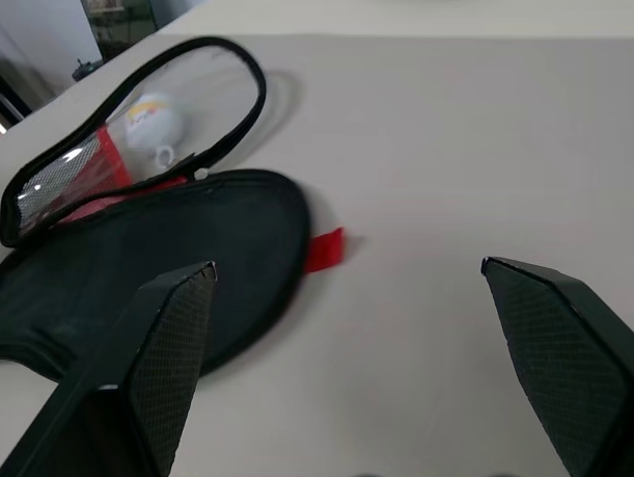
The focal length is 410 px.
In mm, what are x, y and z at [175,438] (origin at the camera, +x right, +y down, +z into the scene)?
(-26, 37, 75)

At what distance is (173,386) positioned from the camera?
74mm

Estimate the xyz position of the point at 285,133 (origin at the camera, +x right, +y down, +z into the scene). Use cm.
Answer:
(-2.4, -8.1, 31.7)

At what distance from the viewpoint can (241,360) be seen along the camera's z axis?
0.192m

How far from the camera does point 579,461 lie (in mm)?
71

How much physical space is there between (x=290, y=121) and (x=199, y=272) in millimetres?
256

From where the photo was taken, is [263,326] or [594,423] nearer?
[594,423]

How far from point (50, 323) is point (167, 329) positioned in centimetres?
23.4

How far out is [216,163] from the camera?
0.315 metres

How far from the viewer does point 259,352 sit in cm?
19.2

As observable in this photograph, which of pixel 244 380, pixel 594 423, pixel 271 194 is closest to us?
pixel 594 423

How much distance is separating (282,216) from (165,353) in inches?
6.97

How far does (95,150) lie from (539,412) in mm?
371

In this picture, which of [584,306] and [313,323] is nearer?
[584,306]

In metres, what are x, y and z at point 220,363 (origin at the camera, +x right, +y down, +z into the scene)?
(-0.046, 0.059, 0.193)

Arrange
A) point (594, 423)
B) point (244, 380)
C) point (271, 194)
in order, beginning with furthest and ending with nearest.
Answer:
point (271, 194), point (244, 380), point (594, 423)

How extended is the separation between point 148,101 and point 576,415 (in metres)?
0.371

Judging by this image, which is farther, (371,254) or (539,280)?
(371,254)

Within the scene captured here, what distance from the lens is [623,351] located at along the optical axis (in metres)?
0.063

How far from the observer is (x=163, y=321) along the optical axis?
7.0 cm

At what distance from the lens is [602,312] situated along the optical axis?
0.071 meters

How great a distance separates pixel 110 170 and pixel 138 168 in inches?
0.97

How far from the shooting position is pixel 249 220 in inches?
9.96
